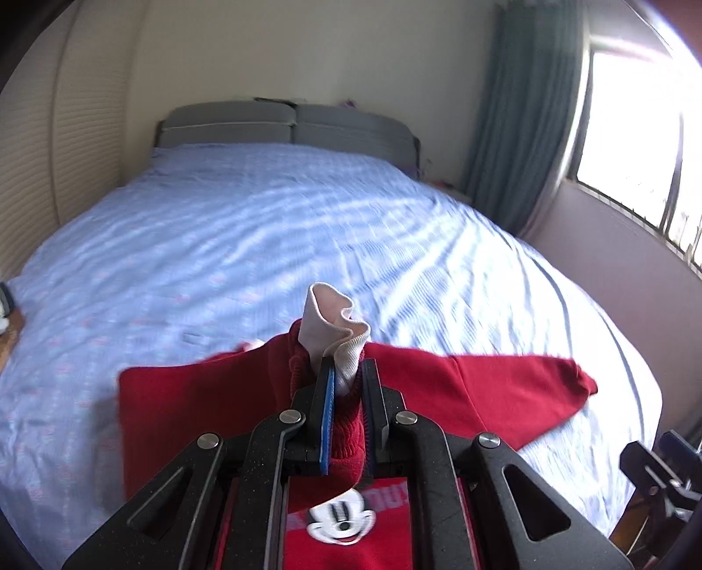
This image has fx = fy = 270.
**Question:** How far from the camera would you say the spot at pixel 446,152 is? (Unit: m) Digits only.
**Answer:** 2.05

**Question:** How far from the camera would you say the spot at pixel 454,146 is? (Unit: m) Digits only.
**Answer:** 2.03

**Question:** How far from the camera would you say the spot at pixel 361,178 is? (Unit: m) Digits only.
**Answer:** 1.20

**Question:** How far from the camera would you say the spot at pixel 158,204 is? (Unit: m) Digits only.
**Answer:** 0.60

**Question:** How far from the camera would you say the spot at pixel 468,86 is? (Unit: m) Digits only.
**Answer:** 1.67

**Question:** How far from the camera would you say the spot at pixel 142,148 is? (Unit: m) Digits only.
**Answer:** 1.36

